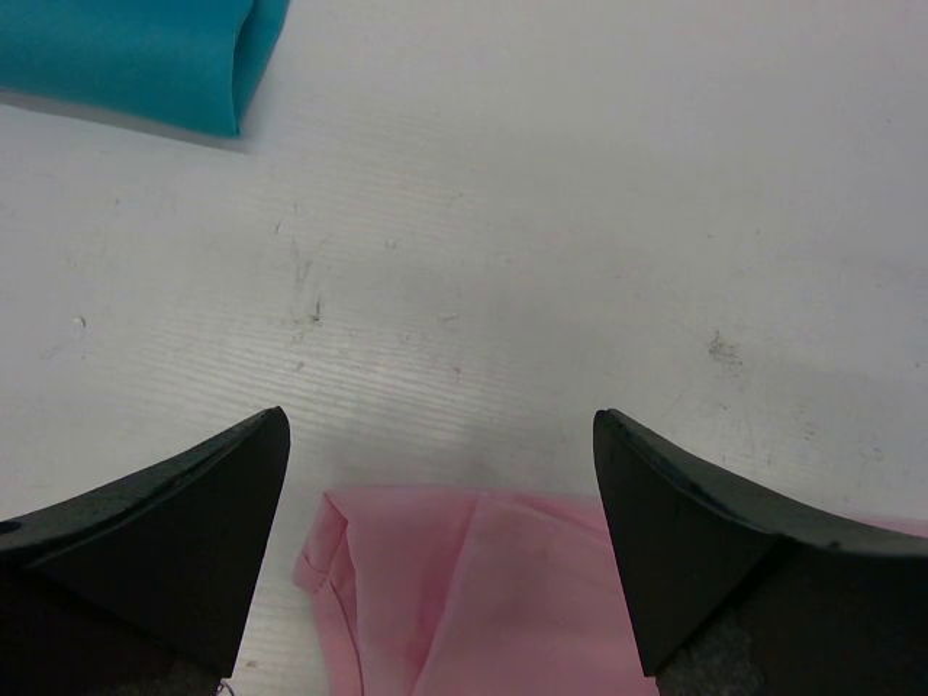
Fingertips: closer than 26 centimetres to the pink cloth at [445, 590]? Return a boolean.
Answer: true
